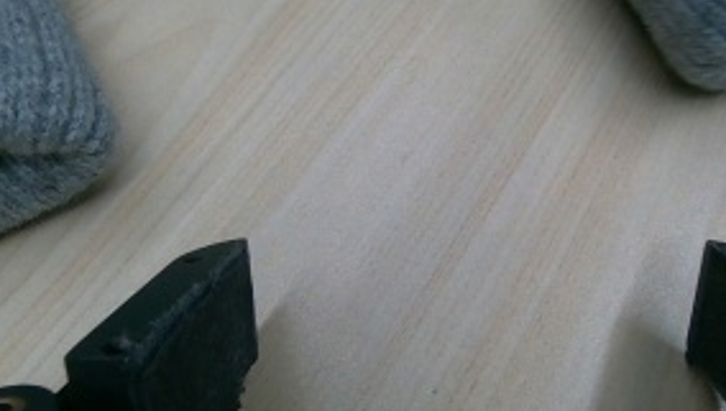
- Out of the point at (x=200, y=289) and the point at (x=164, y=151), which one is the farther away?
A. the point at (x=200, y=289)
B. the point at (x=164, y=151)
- B. the point at (x=164, y=151)
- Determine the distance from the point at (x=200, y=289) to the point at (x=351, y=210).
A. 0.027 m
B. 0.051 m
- B. 0.051 m
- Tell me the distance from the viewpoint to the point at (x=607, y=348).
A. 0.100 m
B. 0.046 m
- A. 0.100 m
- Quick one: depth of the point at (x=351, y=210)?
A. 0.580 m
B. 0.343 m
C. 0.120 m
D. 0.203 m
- C. 0.120 m
